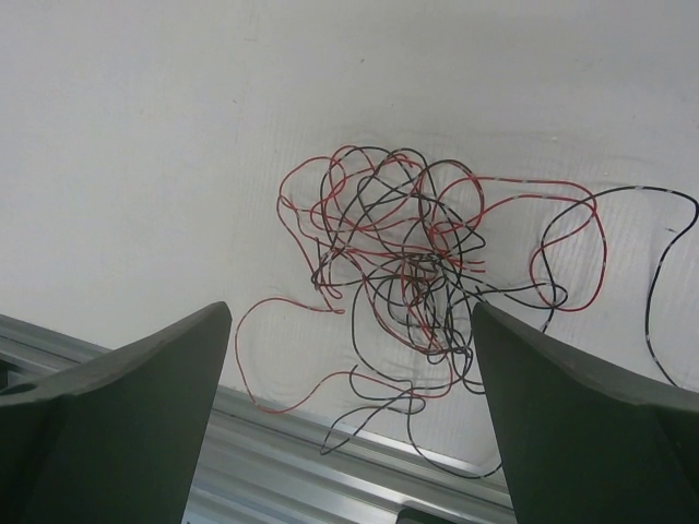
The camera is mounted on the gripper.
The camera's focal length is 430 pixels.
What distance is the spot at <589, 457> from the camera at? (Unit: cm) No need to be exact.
8 cm
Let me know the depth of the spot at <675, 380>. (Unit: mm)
252 mm
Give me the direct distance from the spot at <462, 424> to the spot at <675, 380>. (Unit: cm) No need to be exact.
13 cm
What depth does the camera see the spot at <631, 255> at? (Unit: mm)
249 mm
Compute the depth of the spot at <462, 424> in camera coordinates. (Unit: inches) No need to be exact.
12 in
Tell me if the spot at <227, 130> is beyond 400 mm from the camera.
no
